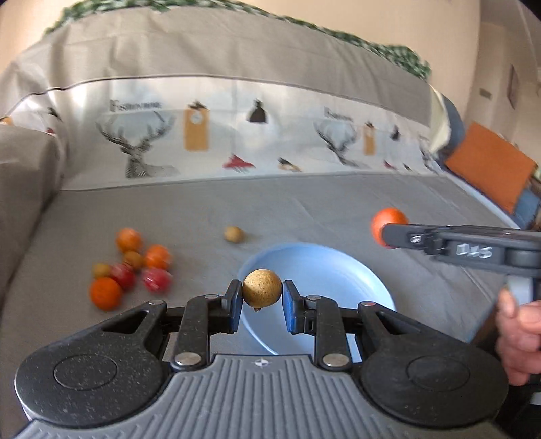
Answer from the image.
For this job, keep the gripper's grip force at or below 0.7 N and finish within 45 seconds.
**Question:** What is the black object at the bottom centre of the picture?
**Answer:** A game controller

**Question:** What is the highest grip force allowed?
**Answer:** 0.7 N

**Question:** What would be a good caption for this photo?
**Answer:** Small round fruit-like objects and a pale bowl sit on a grey surface in front of a strip of deer-patterned fabric.

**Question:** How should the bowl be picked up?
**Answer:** Gently, by its rim

**Question:** Determine whether the spot at (x=446, y=176) or the shallow pale-blue round bowl at pixel (x=338, y=266) is closer to the camera. Reply in plain English.
**Answer:** The shallow pale-blue round bowl at pixel (x=338, y=266).

**Question:** Distance to the spot at (x=448, y=60) exceeds distance to the spot at (x=142, y=398) by how much? Use cm. Reply in plain English.
**Answer:** 98.8 cm farther.

**Question:** How far away from the viewer does the point at pixel (x=262, y=289) sit? Use cm. Reply in plain English.
**Answer:** Estimated at 14.0 cm.

**Question:** I wonder if the spot at (x=458, y=175) is further away from the camera than the spot at (x=441, y=318). Yes or no?
**Answer:** Yes.

